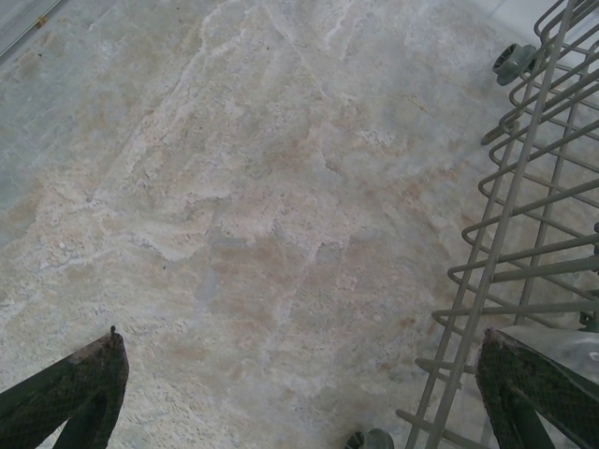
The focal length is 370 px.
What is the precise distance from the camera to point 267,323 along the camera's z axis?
0.227m

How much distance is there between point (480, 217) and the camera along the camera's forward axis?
0.955 feet

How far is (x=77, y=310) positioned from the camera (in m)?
0.202

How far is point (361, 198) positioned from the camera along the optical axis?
10.54 inches

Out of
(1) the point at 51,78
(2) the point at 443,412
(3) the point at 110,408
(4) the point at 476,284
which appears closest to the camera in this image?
(3) the point at 110,408

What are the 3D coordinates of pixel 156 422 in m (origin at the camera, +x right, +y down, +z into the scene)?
(-0.077, 0.107, 0.198)

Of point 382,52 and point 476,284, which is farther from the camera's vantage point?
point 382,52

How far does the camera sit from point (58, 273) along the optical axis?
0.205 metres

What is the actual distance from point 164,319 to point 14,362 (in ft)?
0.248

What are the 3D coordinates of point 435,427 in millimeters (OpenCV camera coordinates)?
(60, 87, 158)

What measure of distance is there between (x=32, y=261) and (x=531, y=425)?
0.237 metres

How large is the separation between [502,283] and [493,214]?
0.181 ft

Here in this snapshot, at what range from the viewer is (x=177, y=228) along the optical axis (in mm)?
228

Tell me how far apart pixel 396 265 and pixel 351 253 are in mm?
35

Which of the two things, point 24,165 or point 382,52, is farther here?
point 382,52

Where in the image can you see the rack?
(524,186)

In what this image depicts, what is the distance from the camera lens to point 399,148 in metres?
0.288

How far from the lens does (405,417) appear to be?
0.231 m
